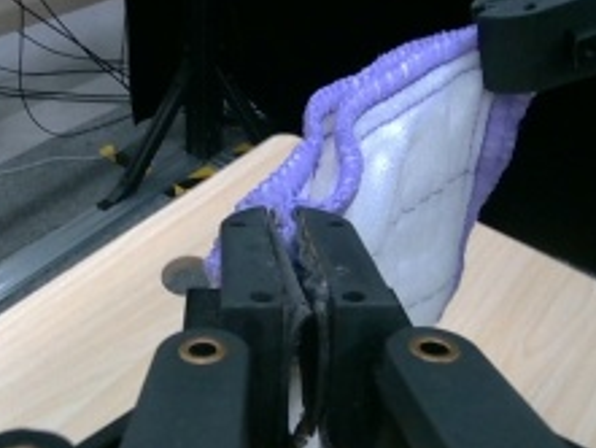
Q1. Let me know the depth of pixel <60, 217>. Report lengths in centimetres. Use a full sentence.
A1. Measured from the camera, pixel <60, 217> is 144.3 centimetres away.

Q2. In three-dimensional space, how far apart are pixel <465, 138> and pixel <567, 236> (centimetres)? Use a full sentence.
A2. The direct distance between pixel <465, 138> and pixel <567, 236> works out to 112.9 centimetres.

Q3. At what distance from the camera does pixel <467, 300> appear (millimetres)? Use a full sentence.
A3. In this image, the depth of pixel <467, 300> is roughly 536 millimetres.

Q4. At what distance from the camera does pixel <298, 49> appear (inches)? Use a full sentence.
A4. Seen from the camera, pixel <298, 49> lies at a depth of 54.2 inches.

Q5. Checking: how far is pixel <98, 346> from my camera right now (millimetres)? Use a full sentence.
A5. The range from the camera to pixel <98, 346> is 456 millimetres.

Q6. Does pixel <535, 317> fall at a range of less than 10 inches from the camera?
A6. no

